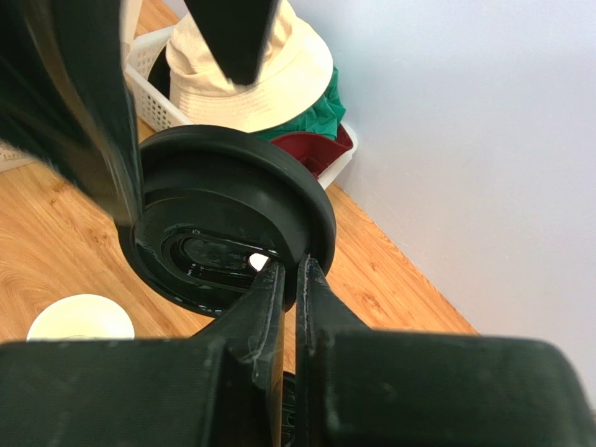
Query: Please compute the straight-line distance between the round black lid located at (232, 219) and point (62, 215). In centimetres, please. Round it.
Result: approximately 46 centimetres
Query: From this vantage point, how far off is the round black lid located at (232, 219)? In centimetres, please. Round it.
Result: approximately 13 centimetres
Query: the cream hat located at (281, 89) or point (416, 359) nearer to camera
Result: point (416, 359)
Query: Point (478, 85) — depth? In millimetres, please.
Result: approximately 572 millimetres
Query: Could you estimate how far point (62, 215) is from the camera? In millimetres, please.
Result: approximately 497 millimetres
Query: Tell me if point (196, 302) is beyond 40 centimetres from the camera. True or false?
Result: false
